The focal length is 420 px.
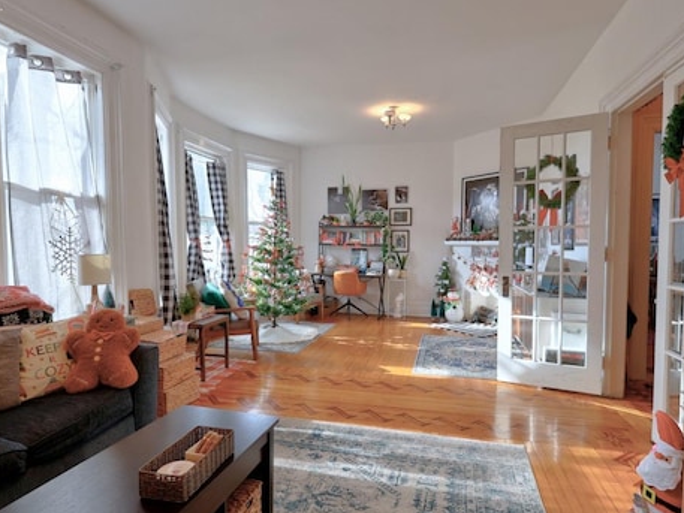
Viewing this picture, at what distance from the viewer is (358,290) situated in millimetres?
6455

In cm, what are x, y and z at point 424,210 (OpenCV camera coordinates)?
(131, -73, 676)

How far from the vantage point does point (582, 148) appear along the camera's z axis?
3.29 meters

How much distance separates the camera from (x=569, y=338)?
3306mm

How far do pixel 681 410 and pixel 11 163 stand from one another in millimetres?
4040

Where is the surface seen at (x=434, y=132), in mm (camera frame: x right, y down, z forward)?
(1340, -1783, 6157)

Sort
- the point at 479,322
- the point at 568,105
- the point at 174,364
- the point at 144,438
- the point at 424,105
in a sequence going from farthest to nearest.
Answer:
1. the point at 479,322
2. the point at 424,105
3. the point at 568,105
4. the point at 174,364
5. the point at 144,438

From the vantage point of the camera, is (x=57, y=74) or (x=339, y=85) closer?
(x=57, y=74)

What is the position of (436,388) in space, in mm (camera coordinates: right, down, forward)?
(774, 1082, 3437)

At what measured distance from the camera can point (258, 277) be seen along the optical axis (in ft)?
18.1

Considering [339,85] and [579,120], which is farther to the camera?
[339,85]

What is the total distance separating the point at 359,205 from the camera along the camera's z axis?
698 centimetres

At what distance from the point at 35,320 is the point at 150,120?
2.07 m

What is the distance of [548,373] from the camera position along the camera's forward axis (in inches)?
132

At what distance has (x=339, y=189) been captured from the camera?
7.06 metres

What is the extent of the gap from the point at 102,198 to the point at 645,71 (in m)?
3.74

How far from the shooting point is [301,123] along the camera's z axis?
5.68 m

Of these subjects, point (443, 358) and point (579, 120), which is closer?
point (579, 120)

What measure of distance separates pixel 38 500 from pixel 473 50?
385 centimetres

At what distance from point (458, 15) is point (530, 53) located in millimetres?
929

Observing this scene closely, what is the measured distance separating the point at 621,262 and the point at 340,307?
15.0 ft

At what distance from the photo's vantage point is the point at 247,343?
4942 millimetres

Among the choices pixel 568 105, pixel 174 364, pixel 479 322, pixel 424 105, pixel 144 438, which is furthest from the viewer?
pixel 479 322
